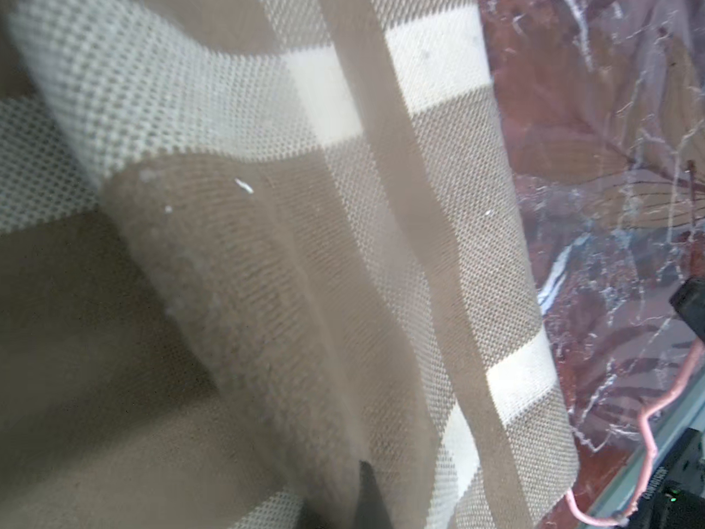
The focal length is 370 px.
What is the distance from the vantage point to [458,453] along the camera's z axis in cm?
16.1

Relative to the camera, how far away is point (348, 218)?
0.133m

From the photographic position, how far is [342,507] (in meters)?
0.077

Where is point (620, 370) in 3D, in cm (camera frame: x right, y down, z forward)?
(22.9, 8.5, 31.9)

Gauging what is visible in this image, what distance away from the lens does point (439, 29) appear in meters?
0.145

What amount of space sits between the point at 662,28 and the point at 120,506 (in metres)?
0.480

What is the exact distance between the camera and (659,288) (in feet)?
1.158

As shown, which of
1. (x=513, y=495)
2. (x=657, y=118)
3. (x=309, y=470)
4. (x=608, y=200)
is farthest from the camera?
(x=657, y=118)

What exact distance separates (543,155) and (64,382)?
270 mm

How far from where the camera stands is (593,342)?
292mm

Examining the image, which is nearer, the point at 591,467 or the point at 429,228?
the point at 429,228

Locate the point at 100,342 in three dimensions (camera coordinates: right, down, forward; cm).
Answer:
(-6.5, 1.9, 9.2)

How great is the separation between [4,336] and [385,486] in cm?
10.7

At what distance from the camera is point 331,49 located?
127mm

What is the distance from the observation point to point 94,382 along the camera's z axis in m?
0.092

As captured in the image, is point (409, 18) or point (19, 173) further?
point (409, 18)

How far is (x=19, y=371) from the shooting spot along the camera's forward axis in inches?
3.31

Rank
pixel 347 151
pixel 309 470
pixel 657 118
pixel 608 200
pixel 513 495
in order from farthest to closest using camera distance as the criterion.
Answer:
pixel 657 118, pixel 608 200, pixel 513 495, pixel 347 151, pixel 309 470

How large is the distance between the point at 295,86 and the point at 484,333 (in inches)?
4.89

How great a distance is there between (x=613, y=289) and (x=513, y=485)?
20.2 cm

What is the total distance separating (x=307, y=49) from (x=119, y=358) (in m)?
0.105

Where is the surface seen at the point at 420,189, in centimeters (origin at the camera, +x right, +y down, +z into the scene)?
(2.7, -2.8, 14.9)

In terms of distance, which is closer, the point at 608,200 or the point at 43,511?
the point at 43,511
